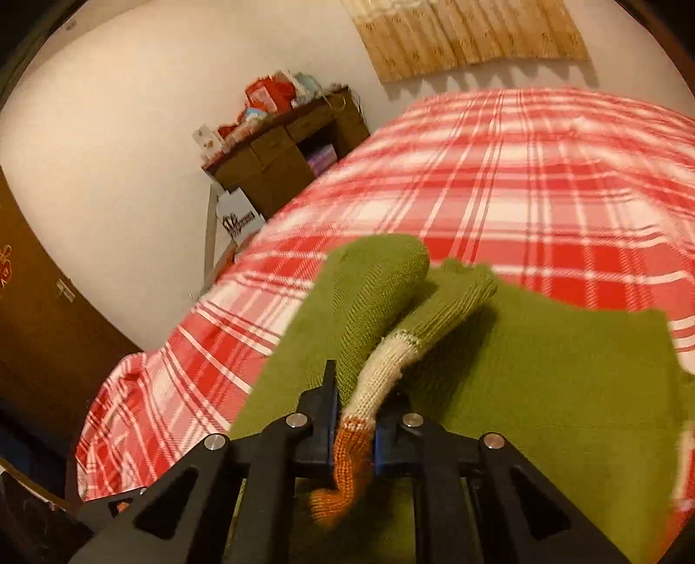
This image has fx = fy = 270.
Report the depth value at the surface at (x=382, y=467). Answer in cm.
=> Looks like 6.4 centimetres.
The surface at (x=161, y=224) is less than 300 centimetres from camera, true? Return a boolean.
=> True
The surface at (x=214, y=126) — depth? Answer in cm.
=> 147.7 centimetres, roughly.
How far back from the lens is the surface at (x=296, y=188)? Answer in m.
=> 1.515 metres, roughly.
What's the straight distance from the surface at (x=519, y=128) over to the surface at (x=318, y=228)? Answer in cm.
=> I'd say 42.3 centimetres.
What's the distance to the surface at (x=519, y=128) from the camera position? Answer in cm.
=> I'd say 34.4 centimetres.
